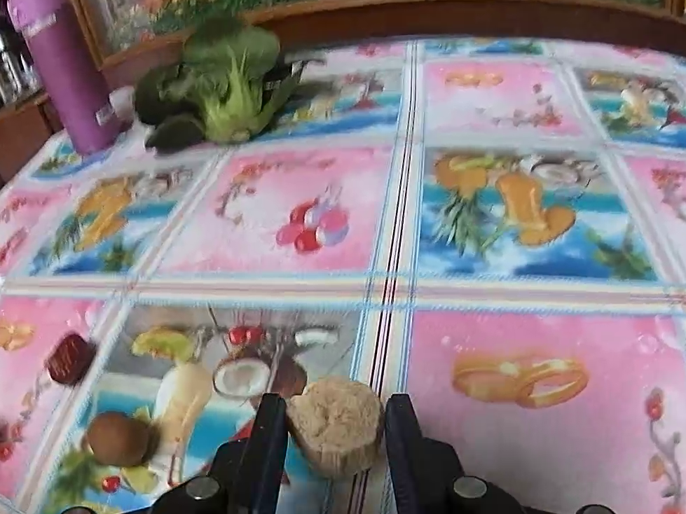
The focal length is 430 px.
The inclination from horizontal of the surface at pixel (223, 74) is 65°.
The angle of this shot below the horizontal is 41°.
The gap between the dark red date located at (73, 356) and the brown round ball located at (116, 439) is 4.8 cm.
